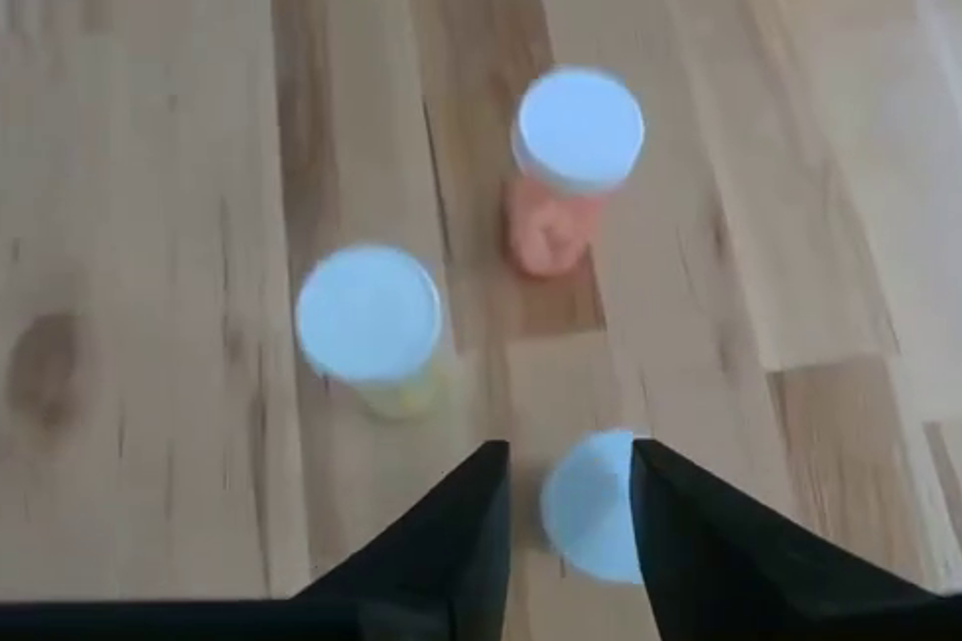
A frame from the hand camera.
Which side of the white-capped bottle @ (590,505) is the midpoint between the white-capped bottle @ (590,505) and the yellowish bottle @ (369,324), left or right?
left
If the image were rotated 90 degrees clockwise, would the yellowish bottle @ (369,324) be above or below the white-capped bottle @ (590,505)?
above
